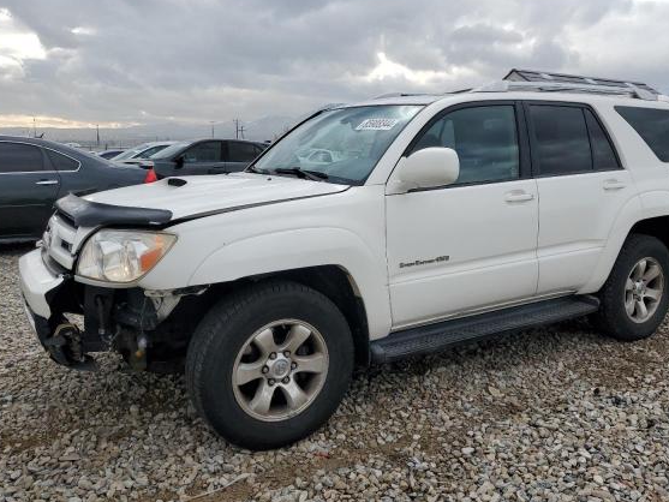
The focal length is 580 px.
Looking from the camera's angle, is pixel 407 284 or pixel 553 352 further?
pixel 553 352

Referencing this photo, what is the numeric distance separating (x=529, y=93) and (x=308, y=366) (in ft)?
7.60

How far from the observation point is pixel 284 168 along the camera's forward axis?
3.57 m

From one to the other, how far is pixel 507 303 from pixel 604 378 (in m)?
0.83

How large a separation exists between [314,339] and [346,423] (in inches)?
23.0

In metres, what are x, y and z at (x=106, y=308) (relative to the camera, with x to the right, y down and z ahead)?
(-1.04, 0.26, 2.67)

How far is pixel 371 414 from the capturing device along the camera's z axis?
3.20 metres

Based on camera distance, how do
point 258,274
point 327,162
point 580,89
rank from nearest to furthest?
point 258,274 < point 327,162 < point 580,89

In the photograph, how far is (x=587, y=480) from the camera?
2582 mm

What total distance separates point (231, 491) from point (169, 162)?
26.0 feet

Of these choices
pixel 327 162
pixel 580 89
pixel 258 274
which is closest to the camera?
pixel 258 274

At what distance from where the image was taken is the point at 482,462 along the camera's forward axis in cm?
273

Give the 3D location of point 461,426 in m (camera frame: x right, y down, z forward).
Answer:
(0.68, 0.93, 3.07)

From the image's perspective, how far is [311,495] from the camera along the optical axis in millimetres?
2507

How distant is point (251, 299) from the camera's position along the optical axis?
2.64 meters

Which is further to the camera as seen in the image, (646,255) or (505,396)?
(646,255)

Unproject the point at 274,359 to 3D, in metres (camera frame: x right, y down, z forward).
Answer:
(-0.28, 0.51, 2.74)

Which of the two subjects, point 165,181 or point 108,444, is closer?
point 108,444

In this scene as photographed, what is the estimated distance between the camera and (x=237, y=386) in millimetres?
2661

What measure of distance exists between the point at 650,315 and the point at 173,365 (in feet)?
11.4

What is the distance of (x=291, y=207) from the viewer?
109 inches

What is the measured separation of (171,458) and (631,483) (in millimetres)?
2106

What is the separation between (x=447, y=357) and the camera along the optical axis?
3.94 m
